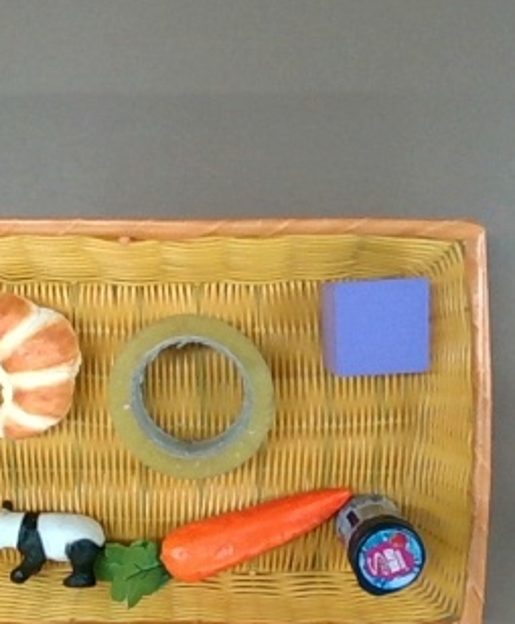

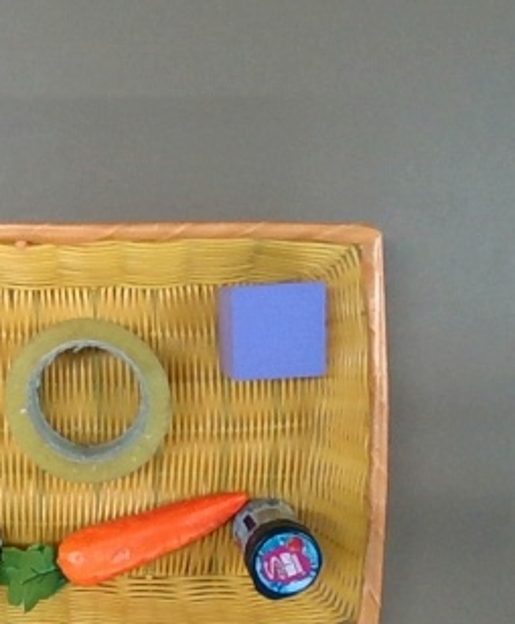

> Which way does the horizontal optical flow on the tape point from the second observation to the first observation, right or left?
right
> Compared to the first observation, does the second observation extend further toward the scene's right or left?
right
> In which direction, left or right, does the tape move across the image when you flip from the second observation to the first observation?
right
